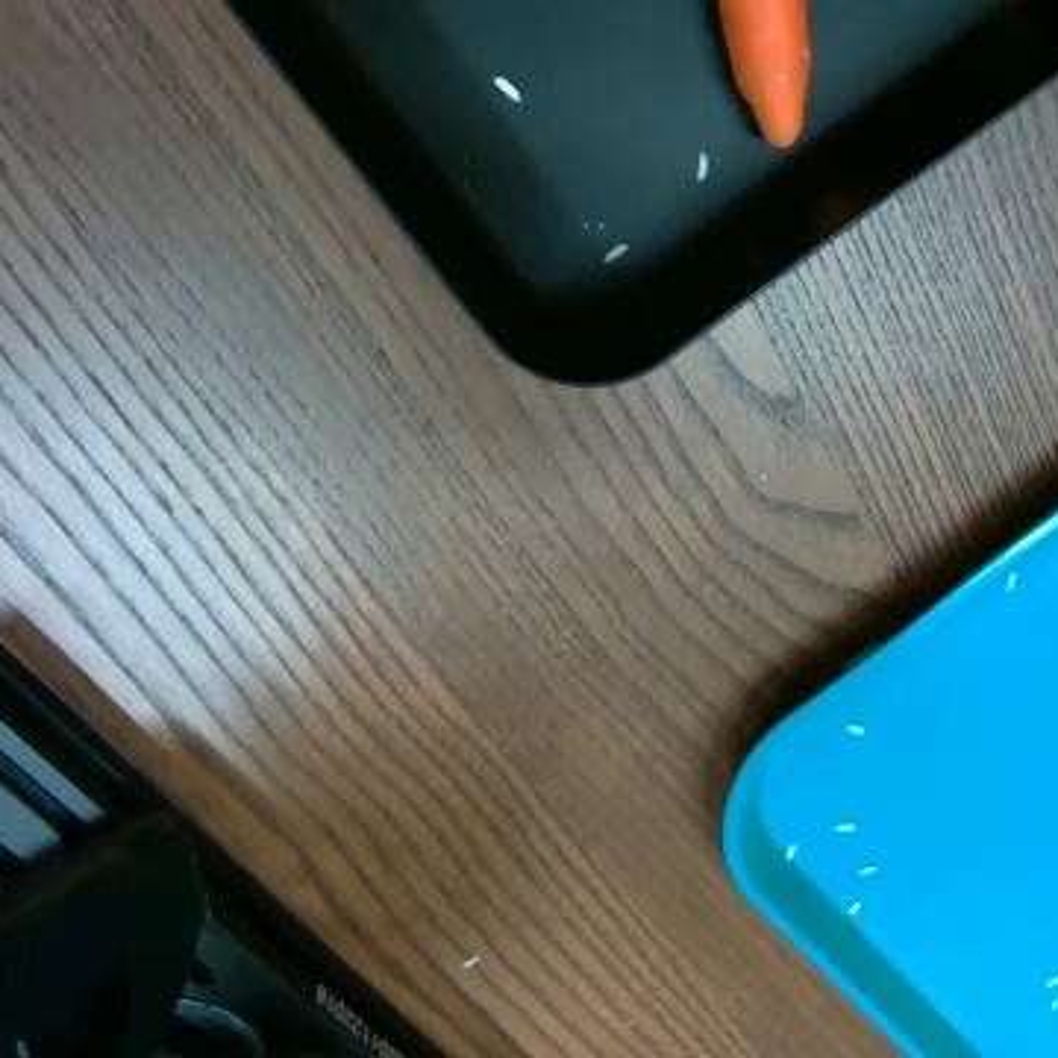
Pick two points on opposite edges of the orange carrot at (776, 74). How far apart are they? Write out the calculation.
Actual size ~ 1.6 cm
Edge pixels: (733, 74), (809, 74)
Size in pixels = 809 - 733 = 76 px
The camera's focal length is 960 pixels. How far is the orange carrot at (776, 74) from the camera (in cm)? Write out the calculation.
Distance = focal length * actual size / size in pixels = 960 * 1.6 / 76 = 20.2 cm
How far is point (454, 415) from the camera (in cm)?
23.3
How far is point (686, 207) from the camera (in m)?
0.217
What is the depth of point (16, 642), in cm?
23.9
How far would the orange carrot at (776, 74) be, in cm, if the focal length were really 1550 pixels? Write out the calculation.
Distance = focal length * actual size / size in pixels = 1550 * 1.6 / 76 = 32.6 cm
